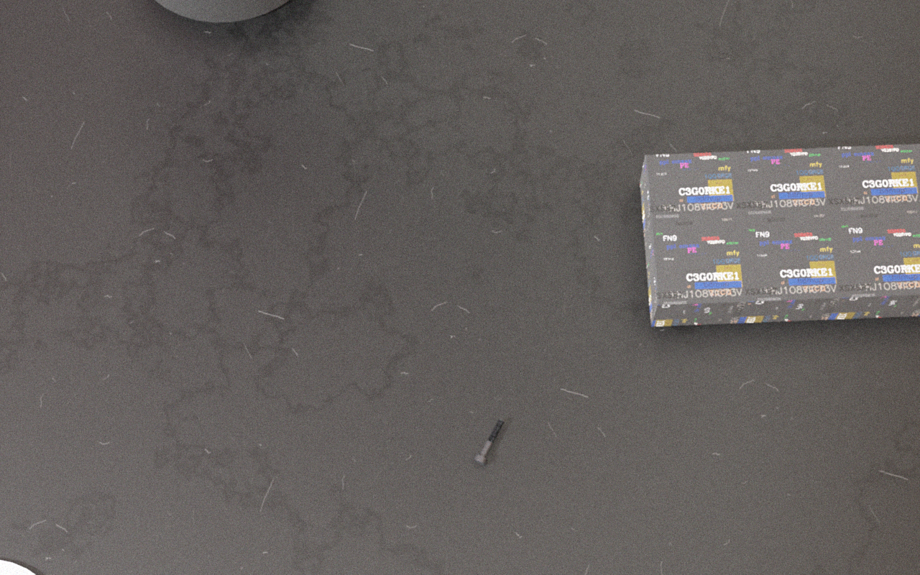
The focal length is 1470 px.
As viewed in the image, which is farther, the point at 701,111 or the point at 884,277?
the point at 701,111

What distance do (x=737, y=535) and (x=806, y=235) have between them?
0.17 m

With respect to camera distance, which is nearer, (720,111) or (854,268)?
(854,268)

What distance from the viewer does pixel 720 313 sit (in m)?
0.81

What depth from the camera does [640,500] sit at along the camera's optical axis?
2.630 ft

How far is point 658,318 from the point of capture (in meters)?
0.82

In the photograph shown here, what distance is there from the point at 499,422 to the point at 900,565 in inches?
8.98

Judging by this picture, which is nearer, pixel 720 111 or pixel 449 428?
pixel 449 428

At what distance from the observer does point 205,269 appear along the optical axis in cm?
85.6

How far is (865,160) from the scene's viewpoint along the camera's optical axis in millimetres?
823

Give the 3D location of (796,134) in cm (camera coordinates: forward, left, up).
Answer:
(87.2, -20.0, 9.1)

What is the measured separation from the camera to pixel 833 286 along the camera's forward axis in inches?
31.44

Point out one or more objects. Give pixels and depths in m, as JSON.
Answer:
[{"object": "bolt", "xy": [489, 444], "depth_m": 0.809}]

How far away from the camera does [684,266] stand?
80.5cm

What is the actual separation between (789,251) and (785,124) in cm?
10.4

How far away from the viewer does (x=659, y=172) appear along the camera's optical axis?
825mm

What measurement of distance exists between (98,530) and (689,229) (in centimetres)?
36.6

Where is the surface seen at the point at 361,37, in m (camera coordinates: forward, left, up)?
(0.904, 0.061, 0.154)
